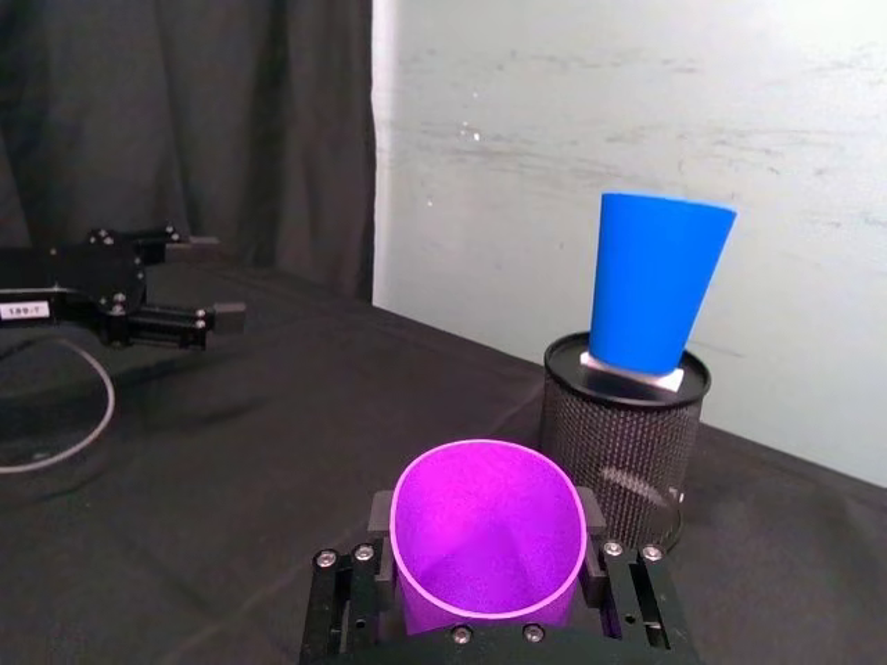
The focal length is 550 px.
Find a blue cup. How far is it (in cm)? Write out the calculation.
Pixel: (660, 245)
Opposite edges: (646, 372), (669, 199)
Apparent size = √((669 - 646)² + (372 - 199)²) = 175 px
Actual size ≈ 8.2 cm
Distance = focal length × actual size / apparent size = 550 × 8.2 / 175 = 25.8 cm
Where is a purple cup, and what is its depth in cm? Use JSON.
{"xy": [488, 518], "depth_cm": 16.9}
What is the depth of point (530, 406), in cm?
44.1
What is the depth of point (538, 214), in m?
0.80
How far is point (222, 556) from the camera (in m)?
0.28
